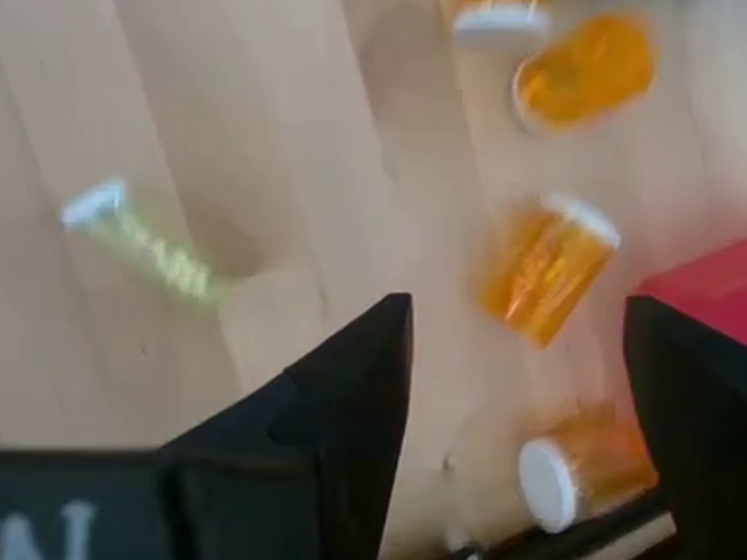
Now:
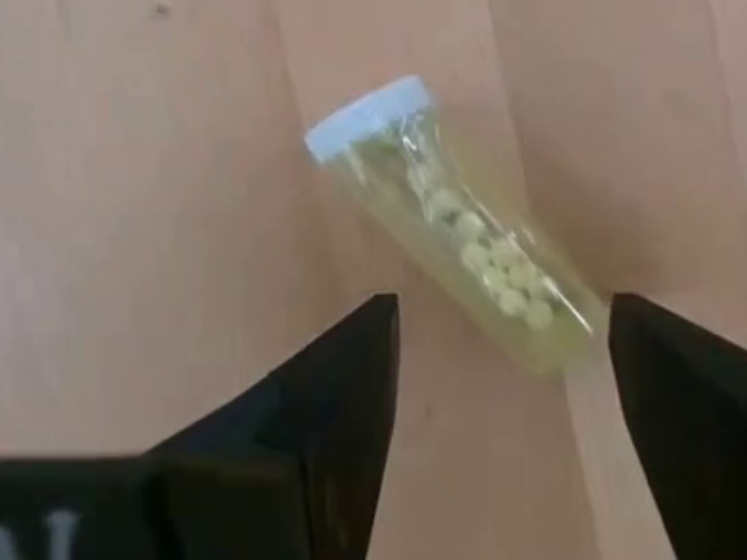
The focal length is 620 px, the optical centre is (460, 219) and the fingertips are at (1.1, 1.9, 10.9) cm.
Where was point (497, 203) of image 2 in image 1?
[168, 229]
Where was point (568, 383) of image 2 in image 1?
[221, 321]
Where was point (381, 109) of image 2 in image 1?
[104, 195]
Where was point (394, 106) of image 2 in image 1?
[108, 186]
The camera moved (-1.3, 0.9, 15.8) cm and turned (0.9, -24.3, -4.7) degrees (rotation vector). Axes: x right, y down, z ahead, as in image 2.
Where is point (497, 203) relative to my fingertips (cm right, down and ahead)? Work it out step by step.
Same point in image 1: (168, 229)
Lens distortion: too large to triangulate
Depth ≈ 14.0 cm
Right of the camera = (x - centre x) × depth / focal length = (497 - 460) × 14.0 / 620 = 0.8 cm
Down from the camera = (y - centre y) × depth / focal length = (203 - 219) × 14.0 / 620 = -0.4 cm
Offset = (right, down, depth) - fingertips = (0.8, -0.4, 14.0) - (1.1, 1.9, 10.9) = (-0.3, -2.3, 3.1) cm
Between the fingers? no
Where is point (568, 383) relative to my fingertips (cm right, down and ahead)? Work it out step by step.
Same point in image 1: (221, 321)
Lens distortion: small
Corrected for the turn = (221, 321) rotated by (-0.9, 24.3, 4.7) degrees = (487, 316)
Disparity in x = 487 - 568 = -81 px
Pixels from centre = 487 - 460 = 27 px
Depth = (focal length × move right - pixels from centre × move ahead) / disparity = (620 × (-1.3) - 27 × 15.8) / (-81) = (-806 - 426.6) / (-81) = -1232.6 / (-81) = 15.2 cm
Right of the camera = (x - centre x) × depth / focal length = (568 - 460) × 15.2 / 620 = 2.6 cm
Down from the camera = (y - centre y) × depth / focal length = (383 - 219) × 15.2 / 620 = 4.0 cm
Offset = (right, down, depth) - fingertips = (2.6, 4.0, 15.2) - (1.1, 1.9, 10.9) = (1.5, 2.1, 4.3) cm
Between the fingers? no
